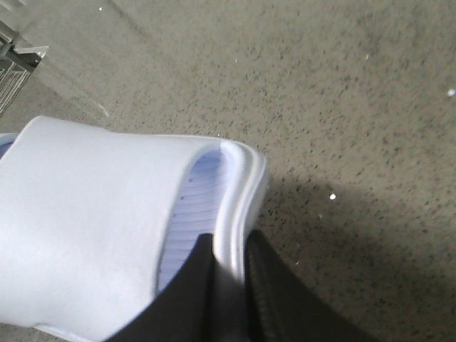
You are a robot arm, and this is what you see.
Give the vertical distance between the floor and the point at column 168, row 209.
5.3in
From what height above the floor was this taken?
8.9in
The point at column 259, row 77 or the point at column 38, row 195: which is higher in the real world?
the point at column 38, row 195
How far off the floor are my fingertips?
4.9in
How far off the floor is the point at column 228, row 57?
0.0in
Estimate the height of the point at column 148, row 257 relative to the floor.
5.4in
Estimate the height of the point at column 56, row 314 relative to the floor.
5.5in
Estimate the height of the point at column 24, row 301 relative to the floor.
5.8in
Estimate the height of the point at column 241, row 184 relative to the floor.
5.5in
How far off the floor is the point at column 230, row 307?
5.6in
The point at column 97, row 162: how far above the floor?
5.8in
